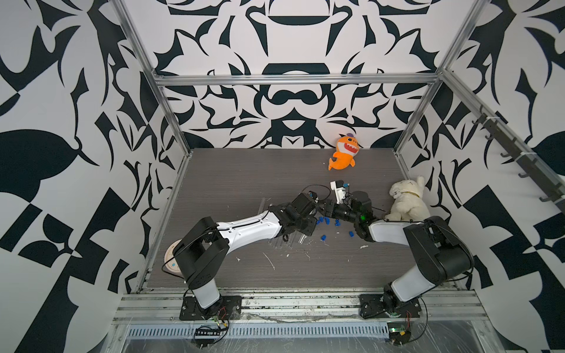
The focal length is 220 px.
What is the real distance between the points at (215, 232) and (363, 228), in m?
0.468
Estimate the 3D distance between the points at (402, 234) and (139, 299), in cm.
87.8
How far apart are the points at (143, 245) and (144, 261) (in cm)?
6.5
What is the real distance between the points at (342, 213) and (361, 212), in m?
0.079
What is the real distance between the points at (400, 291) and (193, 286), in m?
0.555
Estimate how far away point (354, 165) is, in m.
1.170
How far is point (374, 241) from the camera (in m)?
0.692
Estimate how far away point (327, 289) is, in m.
0.806
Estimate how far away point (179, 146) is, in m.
1.235
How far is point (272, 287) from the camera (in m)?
0.800
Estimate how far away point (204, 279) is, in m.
0.463
